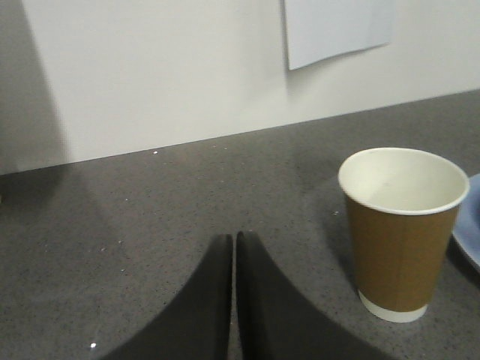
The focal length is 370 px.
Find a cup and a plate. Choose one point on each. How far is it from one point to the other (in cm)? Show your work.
Cup: at (406, 194), depth ≈ 31.2 cm
Plate: at (467, 225), depth ≈ 38.2 cm
Gap in the image plane ≈ 10.2 cm
Depth gap = 38.2 − 31.2 = 7.0 cm
Total distance = √(gap in the image plane² + depth gap²) = √(10.2² + 7.0²) = 12.4 cm
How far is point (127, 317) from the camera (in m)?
0.360
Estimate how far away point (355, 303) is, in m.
0.337
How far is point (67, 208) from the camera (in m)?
0.541
